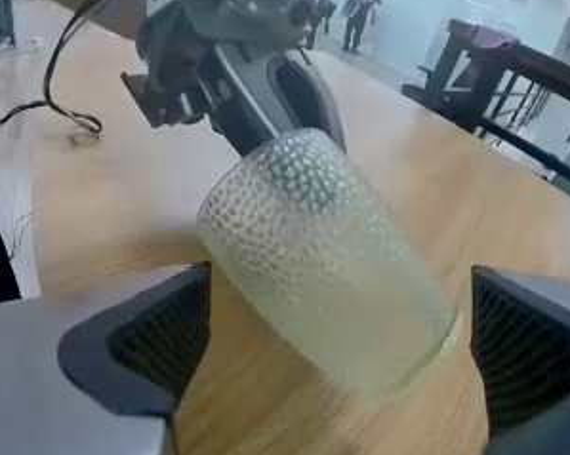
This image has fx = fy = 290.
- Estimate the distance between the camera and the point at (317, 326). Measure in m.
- approx. 0.128 m
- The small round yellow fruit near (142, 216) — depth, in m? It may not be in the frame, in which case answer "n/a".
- n/a
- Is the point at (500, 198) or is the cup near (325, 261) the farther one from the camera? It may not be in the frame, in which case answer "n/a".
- the point at (500, 198)
